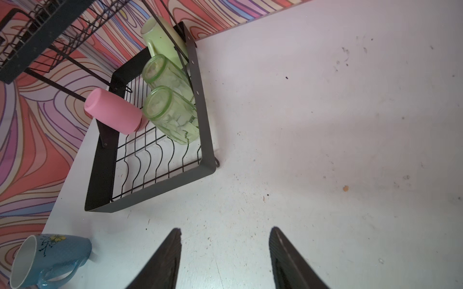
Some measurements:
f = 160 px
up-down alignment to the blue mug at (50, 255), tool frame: 9.4 inches down
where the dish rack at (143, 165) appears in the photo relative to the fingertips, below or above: Above
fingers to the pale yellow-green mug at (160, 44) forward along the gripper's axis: 14.8 inches
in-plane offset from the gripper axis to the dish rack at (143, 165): 7.1 inches to the left and 4.9 inches down
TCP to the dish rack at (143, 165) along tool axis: 10.2 inches
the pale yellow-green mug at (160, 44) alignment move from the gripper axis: 5.5 inches to the left and 4.4 inches up
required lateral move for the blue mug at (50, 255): Left
